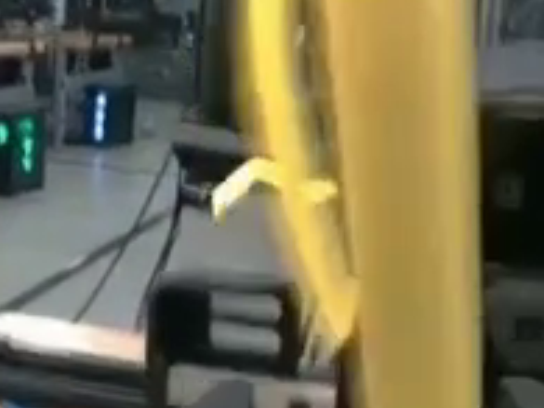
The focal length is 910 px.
Depth estimate for pixel (x=32, y=132), please. (Unit: metres)
Answer:
5.34 m
Hey, which is nearer the camera, pixel (x=79, y=353) or pixel (x=121, y=127)?
Answer:
pixel (x=79, y=353)
Going by depth from the camera, is pixel (x=71, y=283) the nearer one relative to pixel (x=1, y=65)? True or false?
Answer:
true
Pixel (x=124, y=292) vs pixel (x=163, y=398): is the first one farther from the camera? True or false?
Answer:
true
